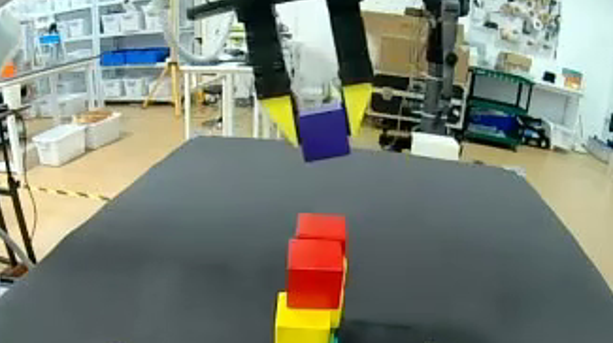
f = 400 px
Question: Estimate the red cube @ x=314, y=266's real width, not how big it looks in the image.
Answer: Probably around 3.0 centimeters.

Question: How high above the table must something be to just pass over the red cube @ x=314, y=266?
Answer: It reaches 11.8 centimeters.

